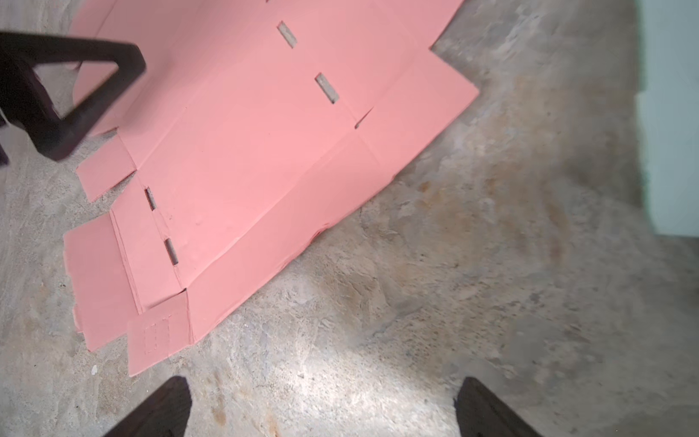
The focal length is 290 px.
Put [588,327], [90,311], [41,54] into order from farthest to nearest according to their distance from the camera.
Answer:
1. [90,311]
2. [41,54]
3. [588,327]

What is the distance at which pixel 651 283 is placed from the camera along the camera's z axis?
0.365ft

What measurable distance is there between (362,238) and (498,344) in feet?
0.23

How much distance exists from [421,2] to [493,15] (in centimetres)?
3.3

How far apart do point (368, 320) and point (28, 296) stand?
0.36m

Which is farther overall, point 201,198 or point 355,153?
point 201,198

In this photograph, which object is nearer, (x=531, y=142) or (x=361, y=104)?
(x=531, y=142)

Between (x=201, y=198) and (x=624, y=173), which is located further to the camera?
(x=201, y=198)

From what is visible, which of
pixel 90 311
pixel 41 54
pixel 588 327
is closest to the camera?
pixel 588 327

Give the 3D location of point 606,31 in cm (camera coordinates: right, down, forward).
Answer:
(9.5, -6.5, 12.3)

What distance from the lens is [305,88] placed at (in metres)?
0.17

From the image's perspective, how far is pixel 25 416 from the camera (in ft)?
0.79

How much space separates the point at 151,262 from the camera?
19.7 centimetres

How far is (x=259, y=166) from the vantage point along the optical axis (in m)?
0.17

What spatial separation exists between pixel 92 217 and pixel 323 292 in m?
0.23

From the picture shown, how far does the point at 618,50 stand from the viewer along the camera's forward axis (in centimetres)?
12.1

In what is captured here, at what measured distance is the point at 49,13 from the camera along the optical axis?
11.10 inches

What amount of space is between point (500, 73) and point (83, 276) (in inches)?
12.65

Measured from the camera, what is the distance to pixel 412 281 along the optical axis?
137 millimetres

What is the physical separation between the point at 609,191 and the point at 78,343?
1.189ft

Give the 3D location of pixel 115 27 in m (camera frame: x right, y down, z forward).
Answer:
(-0.206, -0.158, 0.237)

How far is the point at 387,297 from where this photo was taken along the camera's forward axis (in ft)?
0.46

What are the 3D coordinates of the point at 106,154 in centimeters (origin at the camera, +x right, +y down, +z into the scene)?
(-21.0, -5.2, 22.7)
